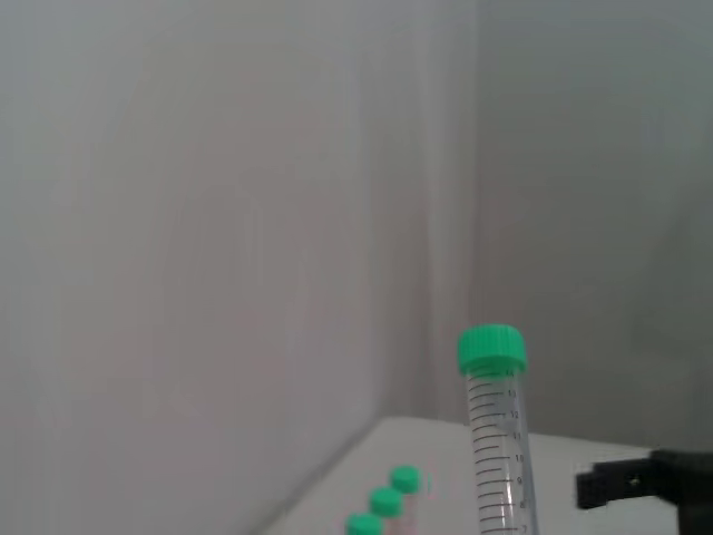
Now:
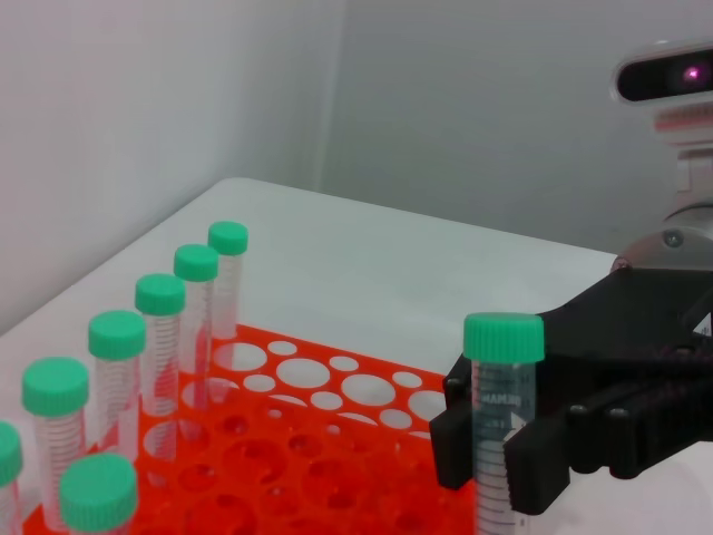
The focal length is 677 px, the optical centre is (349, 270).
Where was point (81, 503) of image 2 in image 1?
out of view
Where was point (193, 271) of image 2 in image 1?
[385, 509]
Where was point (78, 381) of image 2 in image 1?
out of view
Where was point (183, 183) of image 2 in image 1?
[352, 430]
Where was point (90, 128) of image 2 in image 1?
[287, 398]
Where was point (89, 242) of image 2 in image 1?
[287, 490]
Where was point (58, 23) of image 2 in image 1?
[266, 327]
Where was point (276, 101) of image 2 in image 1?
[420, 348]
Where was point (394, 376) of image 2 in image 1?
out of view
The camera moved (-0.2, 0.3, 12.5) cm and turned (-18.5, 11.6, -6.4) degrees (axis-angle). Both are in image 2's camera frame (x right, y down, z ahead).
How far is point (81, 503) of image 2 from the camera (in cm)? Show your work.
Same point in image 1: out of view, so can't triangulate
Depth by eye ≈ 18.9 cm
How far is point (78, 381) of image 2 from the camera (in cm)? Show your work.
Same point in image 1: out of view, so can't triangulate
Depth by eye ≈ 23.9 cm
